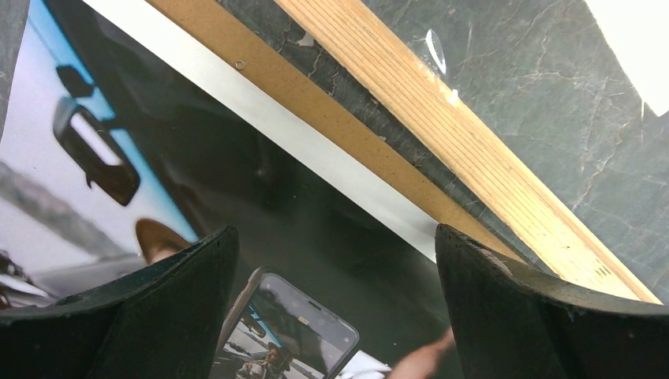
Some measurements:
Is the brown backing board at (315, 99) on the gripper's line, within 3cm? Return a boolean. false
how far in front of the tool tip is the brown backing board, along the approach about 4.0cm
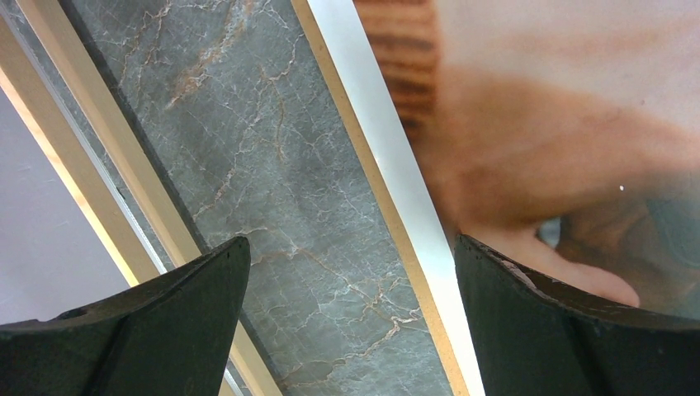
Is the wooden strip at (126, 154) on the gripper's line, within 5cm? Return a boolean. false
how far in front of the tool tip is the wooden strip at (126, 154), along the approach about 6.4cm
